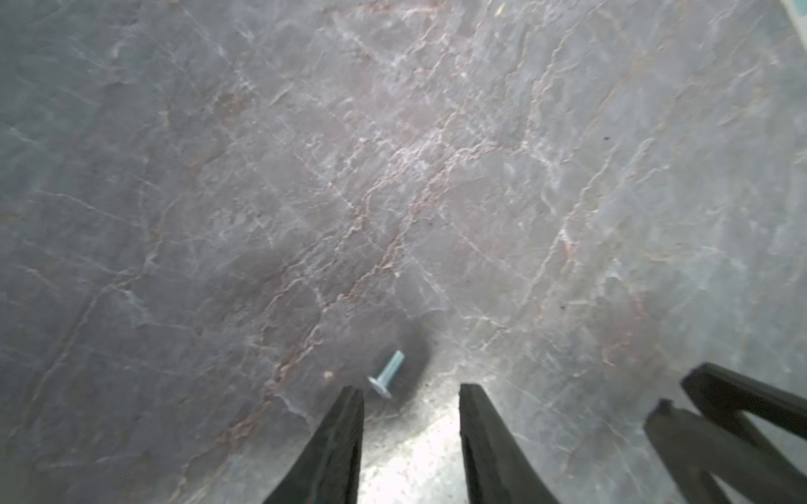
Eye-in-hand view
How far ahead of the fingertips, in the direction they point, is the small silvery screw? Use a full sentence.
The small silvery screw lies ahead of the gripper tips, along the gripper axis, by 0.6 inches.
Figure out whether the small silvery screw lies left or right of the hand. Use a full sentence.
To reach the small silvery screw, the hand has to go left.
